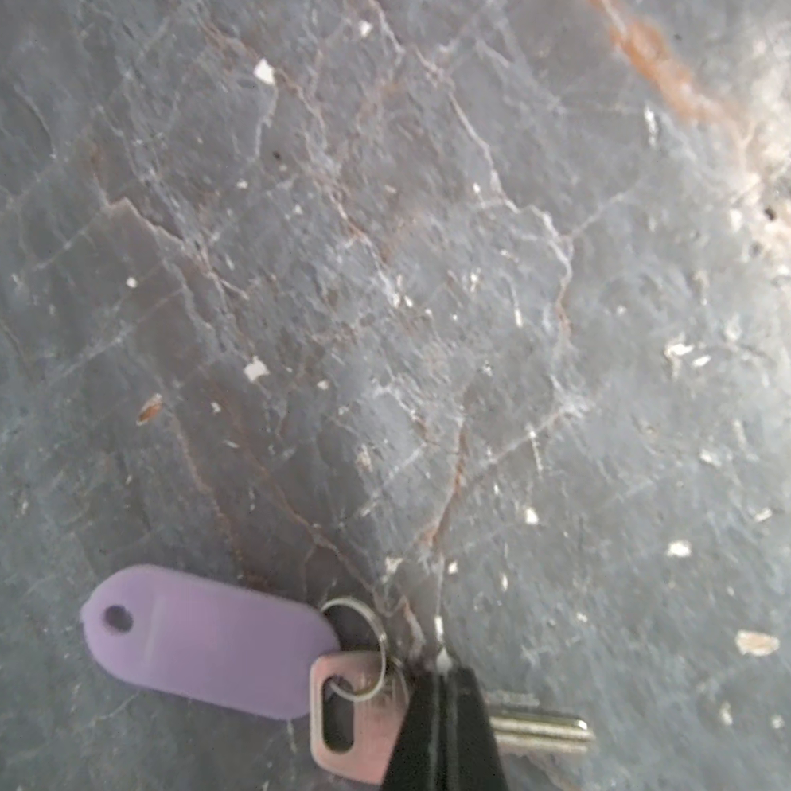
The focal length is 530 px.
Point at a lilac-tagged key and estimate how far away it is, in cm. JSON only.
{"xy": [213, 642], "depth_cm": 10.7}
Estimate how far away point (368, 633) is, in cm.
10.4
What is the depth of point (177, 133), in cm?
10.6
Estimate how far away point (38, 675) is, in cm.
11.8
